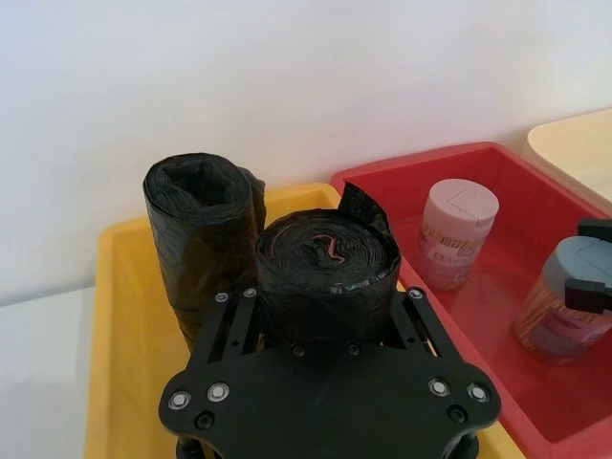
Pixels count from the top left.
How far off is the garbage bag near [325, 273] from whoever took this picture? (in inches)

4.9 inches

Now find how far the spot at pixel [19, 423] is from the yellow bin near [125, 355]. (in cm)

7.7 centimetres

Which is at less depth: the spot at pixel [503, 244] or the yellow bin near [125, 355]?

the yellow bin near [125, 355]

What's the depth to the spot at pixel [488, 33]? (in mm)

302 millimetres

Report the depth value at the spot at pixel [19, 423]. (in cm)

22.4 centimetres

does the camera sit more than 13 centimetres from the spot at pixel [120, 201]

yes

